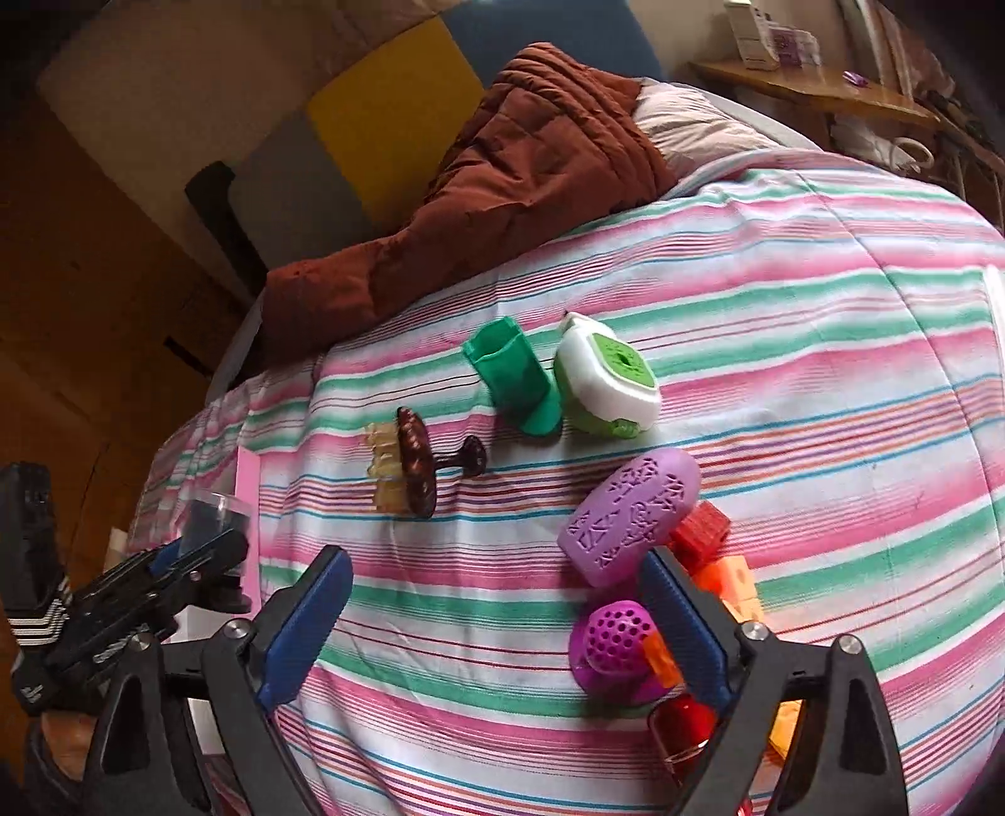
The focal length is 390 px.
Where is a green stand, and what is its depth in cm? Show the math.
Location: (525, 395)
Endpoints: (483, 326), (548, 434)
Apparent size = sqrt((548 - 483)^2 + (434 - 326)^2) = 126 px
True size: about 7.3 cm
Distance = focal length * true size / apparent size = 390 * 7.3 / 126 = 22.6 cm
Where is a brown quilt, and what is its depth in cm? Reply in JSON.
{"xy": [553, 154], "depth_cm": 29.8}
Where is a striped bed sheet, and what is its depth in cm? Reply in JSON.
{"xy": [804, 301], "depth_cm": 18.1}
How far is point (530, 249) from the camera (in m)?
0.328
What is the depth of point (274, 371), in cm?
46.7
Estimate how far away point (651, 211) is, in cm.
28.8
